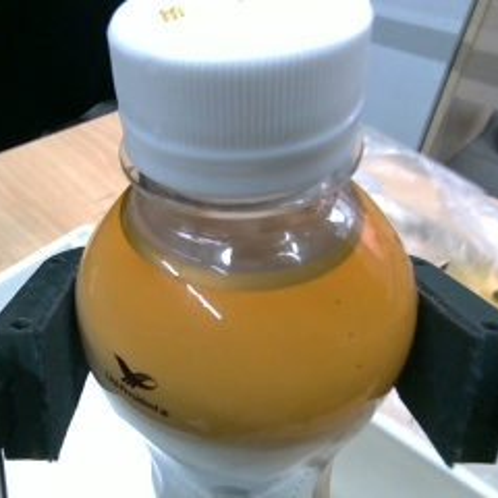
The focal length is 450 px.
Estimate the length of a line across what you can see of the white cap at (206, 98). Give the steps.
True size ≈ 3.1 cm
Opposite edges: (119, 98), (362, 98)
Size in pixels = 362 − 119 = 243 px
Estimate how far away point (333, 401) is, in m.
0.066
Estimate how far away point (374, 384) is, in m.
0.070
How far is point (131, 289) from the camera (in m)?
0.070
